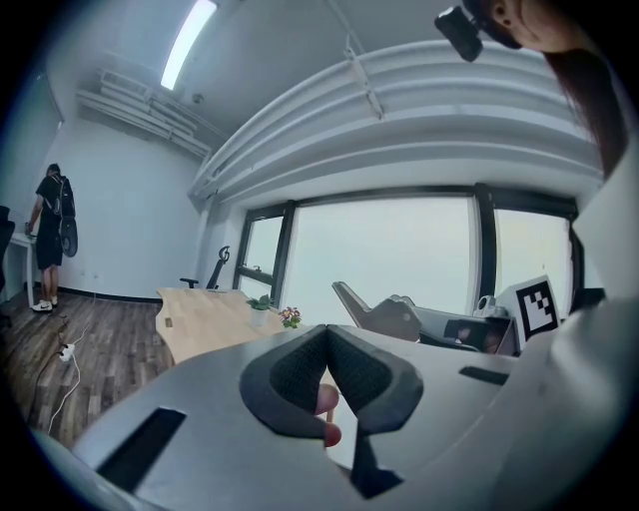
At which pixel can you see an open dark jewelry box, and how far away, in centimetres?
No open dark jewelry box in view, so I can't say.

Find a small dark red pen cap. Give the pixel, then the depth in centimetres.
I'd need a view that shows the small dark red pen cap, and this one doesn't.

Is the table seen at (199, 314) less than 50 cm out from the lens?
No

